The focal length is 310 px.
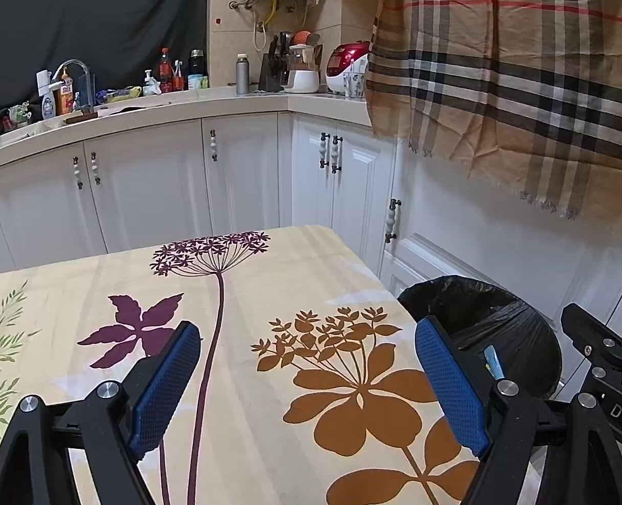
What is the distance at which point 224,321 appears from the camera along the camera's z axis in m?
0.299

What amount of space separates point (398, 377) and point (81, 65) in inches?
63.13

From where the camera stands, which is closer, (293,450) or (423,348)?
(423,348)

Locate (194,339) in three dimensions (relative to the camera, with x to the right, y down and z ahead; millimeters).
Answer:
(-43, 33, 108)

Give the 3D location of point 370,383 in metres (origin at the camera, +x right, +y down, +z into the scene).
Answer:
(0.049, 0.107, 0.238)

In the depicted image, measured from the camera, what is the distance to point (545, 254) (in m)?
0.430

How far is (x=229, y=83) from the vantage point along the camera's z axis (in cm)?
141.9

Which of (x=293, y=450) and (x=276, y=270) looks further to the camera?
(x=276, y=270)

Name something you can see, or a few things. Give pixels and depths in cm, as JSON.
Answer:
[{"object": "flower-printed tablecloth", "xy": [250, 461], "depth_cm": 17.7}, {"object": "bin", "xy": [506, 322], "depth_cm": 43.2}, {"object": "crowded counter", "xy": [124, 98], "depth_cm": 120.0}]

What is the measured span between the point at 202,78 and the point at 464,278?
1.537m

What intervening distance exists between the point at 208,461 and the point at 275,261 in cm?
26.0

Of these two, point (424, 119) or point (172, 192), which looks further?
point (172, 192)

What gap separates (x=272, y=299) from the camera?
33.2cm

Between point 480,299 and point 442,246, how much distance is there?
0.662 ft

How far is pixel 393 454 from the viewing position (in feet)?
0.594

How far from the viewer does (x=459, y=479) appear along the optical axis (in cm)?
15.5

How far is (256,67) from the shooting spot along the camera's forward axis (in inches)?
55.96

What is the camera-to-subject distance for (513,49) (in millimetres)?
323
